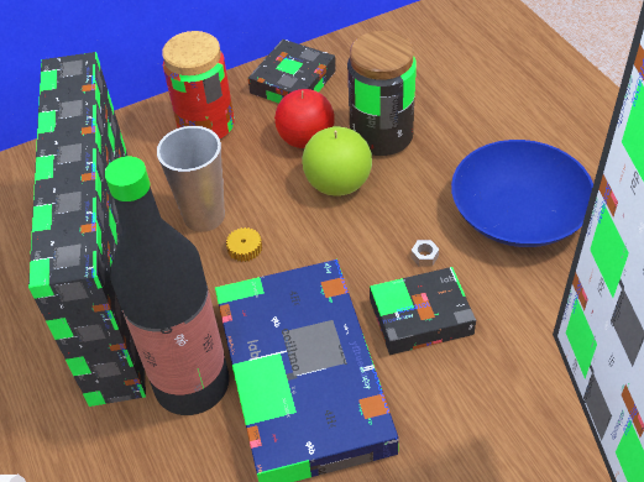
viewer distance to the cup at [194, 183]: 37.0 inches.
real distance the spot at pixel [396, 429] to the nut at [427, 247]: 8.6 inches.
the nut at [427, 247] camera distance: 38.4 inches.
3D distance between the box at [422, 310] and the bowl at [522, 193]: 8.6 inches.
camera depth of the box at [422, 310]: 35.3 inches.
